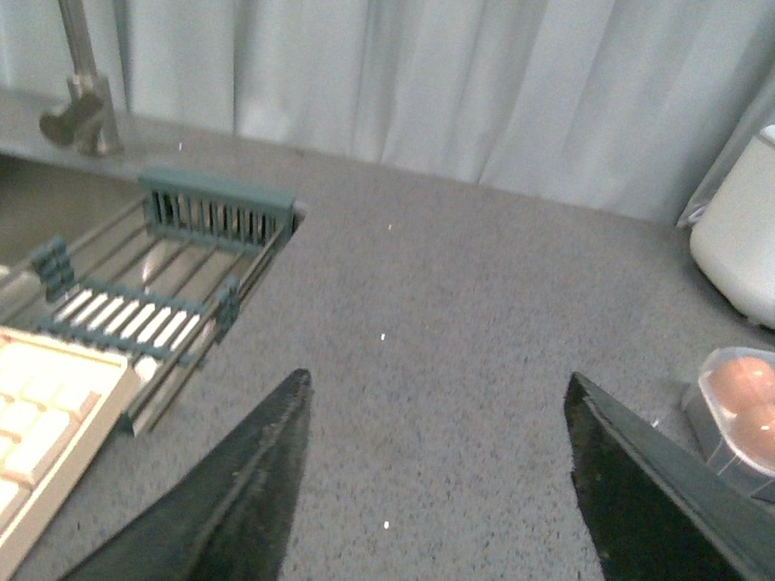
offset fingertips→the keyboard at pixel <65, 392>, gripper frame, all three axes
Left: 188 mm, down: 112 mm, forward: 125 mm.
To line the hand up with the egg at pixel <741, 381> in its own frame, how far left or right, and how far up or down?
Right: 243 mm, down: 155 mm.
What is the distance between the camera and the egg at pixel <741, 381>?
341 mm.
